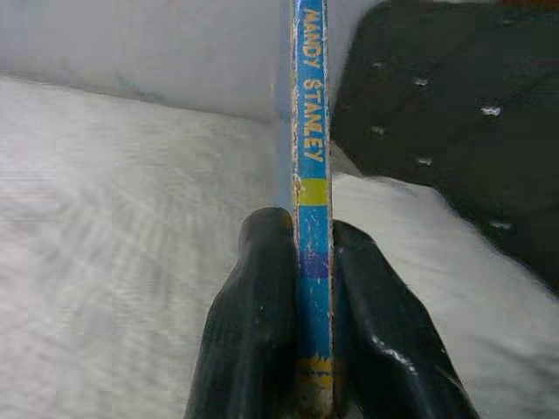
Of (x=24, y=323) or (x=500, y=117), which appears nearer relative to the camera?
(x=24, y=323)

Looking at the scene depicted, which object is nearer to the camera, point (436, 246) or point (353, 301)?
point (353, 301)

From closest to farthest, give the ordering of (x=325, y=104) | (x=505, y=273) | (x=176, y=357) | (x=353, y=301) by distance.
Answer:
1. (x=353, y=301)
2. (x=325, y=104)
3. (x=176, y=357)
4. (x=505, y=273)

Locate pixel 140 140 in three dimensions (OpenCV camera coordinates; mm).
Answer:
(-422, -197, 1041)

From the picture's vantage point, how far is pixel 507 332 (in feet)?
1.579

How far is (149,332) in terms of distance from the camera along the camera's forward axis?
50.7 centimetres

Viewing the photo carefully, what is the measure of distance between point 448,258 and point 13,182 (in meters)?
0.851

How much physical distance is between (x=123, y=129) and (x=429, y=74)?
89.8 centimetres

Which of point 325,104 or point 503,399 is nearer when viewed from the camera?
point 325,104

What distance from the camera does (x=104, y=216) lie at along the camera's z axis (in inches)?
27.78

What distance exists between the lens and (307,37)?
0.097m

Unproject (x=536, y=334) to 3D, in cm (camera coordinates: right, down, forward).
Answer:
(34.2, 17.2, 48.2)

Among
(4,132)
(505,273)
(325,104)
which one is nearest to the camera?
(325,104)

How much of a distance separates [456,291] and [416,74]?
70.2cm

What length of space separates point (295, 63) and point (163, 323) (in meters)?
0.513

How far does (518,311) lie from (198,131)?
1037 mm

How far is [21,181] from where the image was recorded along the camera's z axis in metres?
0.735

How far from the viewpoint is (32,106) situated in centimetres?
106.2

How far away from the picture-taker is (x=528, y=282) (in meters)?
0.610

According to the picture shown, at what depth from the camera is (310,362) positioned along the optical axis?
69 millimetres

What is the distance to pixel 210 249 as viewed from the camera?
0.704 metres

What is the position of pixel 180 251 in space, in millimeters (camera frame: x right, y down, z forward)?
(-196, 83, 672)

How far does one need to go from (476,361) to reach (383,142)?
783mm
